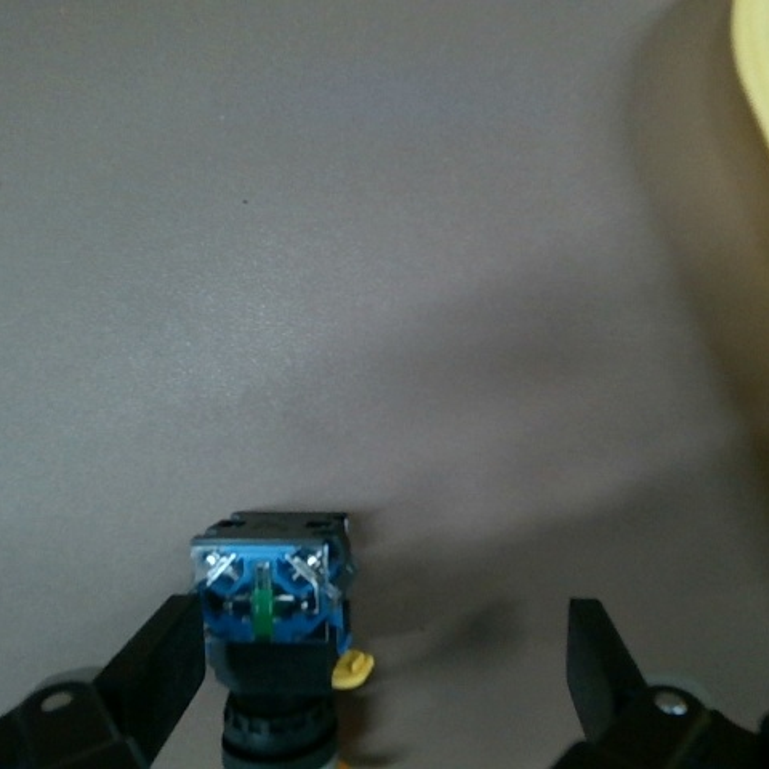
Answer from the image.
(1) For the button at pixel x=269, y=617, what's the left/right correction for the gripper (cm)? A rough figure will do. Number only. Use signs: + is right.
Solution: -3
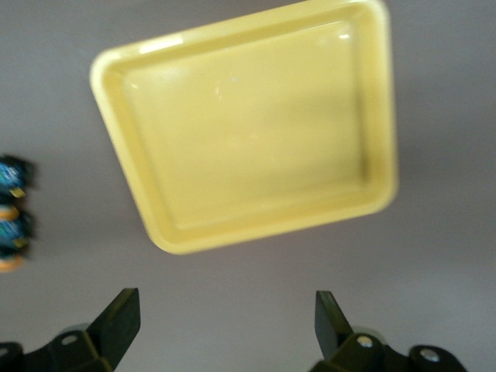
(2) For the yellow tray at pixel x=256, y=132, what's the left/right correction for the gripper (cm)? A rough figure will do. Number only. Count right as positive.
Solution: +2
